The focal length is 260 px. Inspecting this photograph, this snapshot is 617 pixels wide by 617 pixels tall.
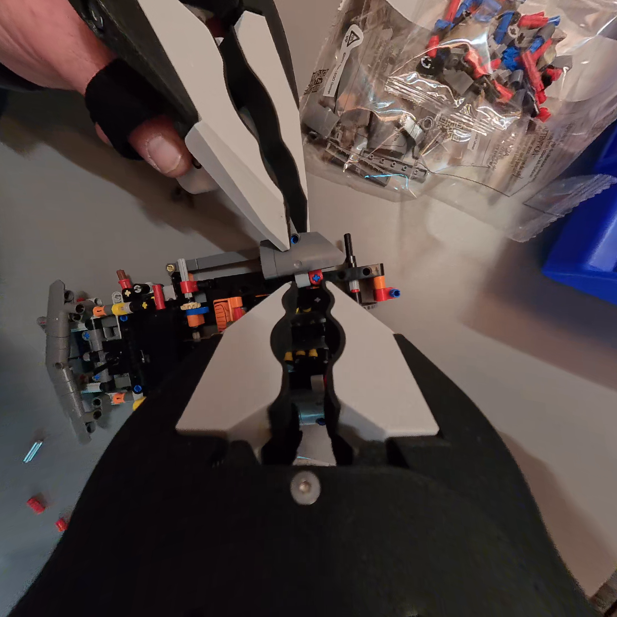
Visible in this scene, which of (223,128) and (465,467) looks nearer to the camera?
(465,467)

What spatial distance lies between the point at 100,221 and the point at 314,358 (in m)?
0.195

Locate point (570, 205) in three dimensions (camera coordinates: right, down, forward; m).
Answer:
(0.107, -0.042, 0.105)

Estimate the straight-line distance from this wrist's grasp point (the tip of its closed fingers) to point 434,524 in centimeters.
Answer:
12.2

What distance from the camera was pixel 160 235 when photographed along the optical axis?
0.198 metres

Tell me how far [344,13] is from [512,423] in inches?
11.92

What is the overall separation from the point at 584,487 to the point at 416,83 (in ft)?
1.007

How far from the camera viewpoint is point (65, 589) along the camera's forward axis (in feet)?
0.131

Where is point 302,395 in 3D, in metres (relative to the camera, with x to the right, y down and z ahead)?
(-0.004, 0.055, 0.162)

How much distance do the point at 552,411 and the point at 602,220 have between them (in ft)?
0.448

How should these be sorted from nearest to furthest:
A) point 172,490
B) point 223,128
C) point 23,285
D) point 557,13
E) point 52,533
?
1. point 172,490
2. point 223,128
3. point 557,13
4. point 23,285
5. point 52,533

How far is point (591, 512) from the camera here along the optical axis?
0.639ft

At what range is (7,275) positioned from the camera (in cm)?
21.0

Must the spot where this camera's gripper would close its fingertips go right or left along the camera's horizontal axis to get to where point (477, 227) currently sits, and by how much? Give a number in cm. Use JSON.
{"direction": "right", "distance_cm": 11.7}

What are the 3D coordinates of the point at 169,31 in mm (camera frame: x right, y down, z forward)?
(-49, -97, 91)

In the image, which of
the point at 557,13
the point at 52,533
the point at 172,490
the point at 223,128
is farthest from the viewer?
the point at 52,533

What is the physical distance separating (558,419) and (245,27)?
11.98 inches

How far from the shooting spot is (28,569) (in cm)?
24.1

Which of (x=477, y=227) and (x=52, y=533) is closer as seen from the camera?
(x=477, y=227)

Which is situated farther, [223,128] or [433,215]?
[433,215]

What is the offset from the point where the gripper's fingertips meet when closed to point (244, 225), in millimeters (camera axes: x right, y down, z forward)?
(-48, -47, 40)

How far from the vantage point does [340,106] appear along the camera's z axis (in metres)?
0.165

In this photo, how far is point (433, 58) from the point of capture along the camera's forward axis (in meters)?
0.154

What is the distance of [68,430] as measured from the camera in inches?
8.74

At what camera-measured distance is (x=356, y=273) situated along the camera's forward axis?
0.539 feet

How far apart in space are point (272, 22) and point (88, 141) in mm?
162

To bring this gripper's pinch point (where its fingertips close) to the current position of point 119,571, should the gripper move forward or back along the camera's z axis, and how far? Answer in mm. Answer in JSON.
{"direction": "back", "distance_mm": 113}
